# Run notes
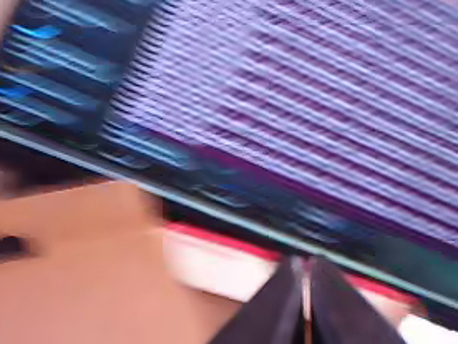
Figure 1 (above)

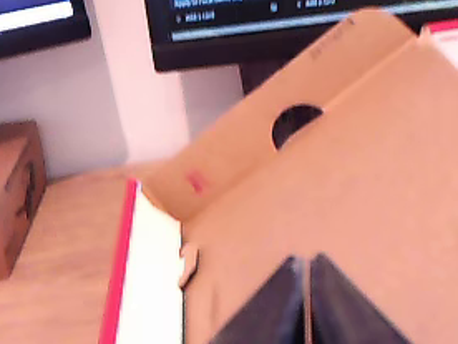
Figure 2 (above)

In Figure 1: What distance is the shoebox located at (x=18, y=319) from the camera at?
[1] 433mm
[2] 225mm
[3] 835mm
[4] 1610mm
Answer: 1
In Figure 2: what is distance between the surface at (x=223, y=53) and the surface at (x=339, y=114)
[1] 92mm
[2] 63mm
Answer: 1
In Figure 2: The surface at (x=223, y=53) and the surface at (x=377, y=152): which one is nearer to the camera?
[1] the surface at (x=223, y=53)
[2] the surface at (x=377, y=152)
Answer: 2
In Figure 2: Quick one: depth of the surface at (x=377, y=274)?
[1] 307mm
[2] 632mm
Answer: 1
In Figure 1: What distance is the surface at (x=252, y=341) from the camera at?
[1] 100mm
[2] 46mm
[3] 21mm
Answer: 1
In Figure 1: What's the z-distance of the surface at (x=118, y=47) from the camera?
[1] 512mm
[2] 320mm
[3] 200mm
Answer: 1
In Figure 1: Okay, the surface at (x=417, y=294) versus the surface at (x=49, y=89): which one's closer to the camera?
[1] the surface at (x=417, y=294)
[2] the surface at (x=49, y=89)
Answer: 2
